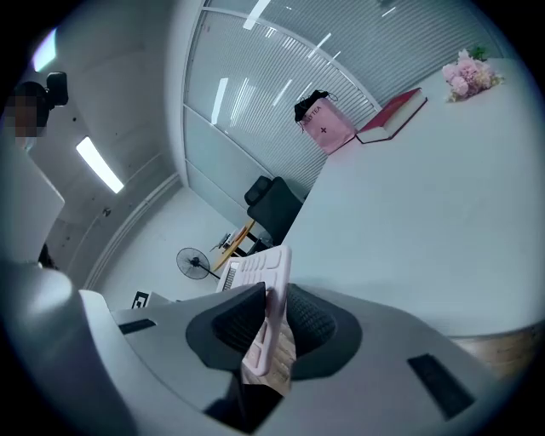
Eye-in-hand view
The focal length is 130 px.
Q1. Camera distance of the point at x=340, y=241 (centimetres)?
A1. Looks like 21.9 centimetres.

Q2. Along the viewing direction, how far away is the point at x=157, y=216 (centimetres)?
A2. About 272.1 centimetres from the camera.

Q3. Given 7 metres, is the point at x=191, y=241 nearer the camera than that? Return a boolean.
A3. True

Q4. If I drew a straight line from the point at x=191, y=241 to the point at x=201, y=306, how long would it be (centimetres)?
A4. Around 357.2 centimetres.

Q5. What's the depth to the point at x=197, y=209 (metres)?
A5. The depth is 3.115 metres.

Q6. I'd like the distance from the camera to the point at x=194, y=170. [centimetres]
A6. It's about 223.1 centimetres away.

